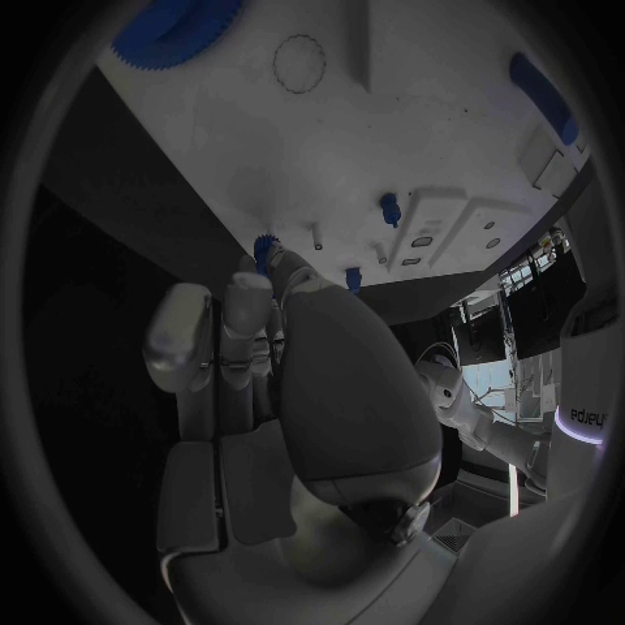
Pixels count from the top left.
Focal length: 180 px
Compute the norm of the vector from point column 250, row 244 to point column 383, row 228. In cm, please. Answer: ~12.8 centimetres.
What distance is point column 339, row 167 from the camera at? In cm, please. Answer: ~9.7 centimetres.
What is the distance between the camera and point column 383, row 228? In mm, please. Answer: ~152 millimetres.
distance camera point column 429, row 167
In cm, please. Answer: ~9.0 centimetres.
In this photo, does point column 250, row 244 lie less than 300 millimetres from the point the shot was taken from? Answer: Yes.
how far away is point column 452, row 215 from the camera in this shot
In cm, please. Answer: ~12.2 centimetres.
